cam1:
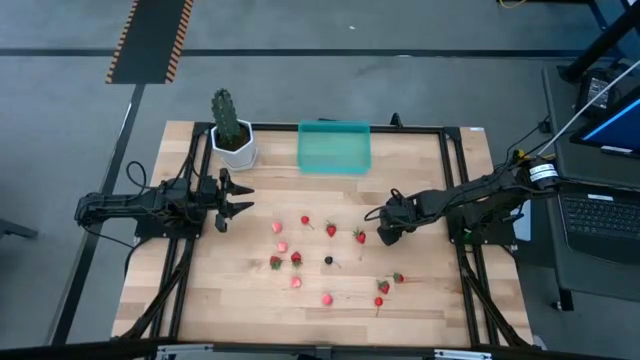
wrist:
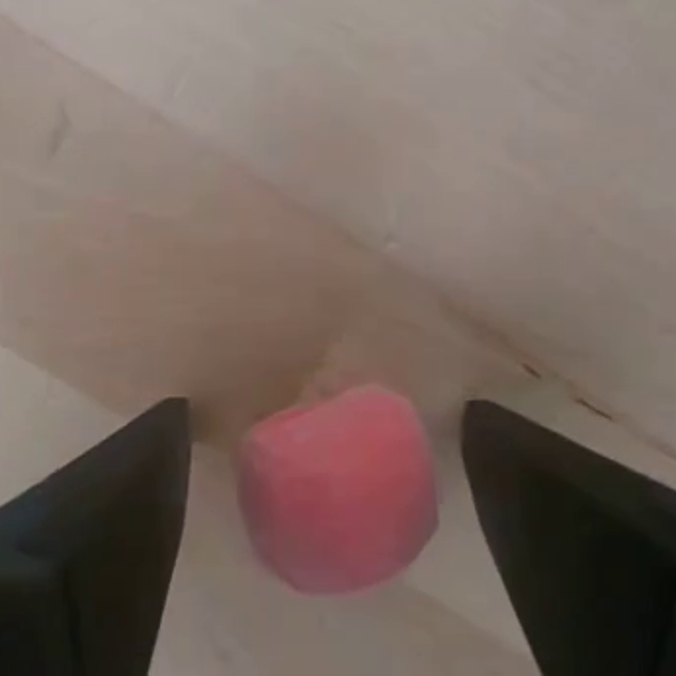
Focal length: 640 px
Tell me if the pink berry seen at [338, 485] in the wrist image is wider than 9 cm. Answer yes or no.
no
